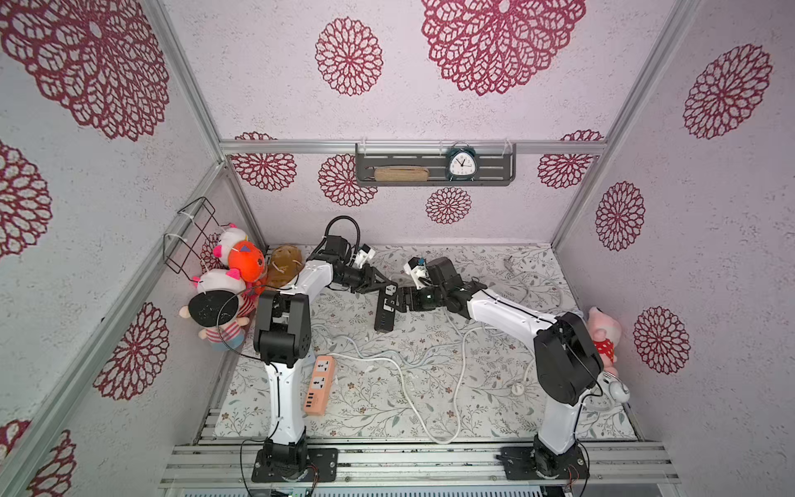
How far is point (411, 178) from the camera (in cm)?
91.4
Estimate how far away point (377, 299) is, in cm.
94.9
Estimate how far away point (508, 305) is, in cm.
60.1
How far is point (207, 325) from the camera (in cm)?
79.4
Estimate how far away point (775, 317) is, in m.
0.552
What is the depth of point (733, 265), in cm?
62.1
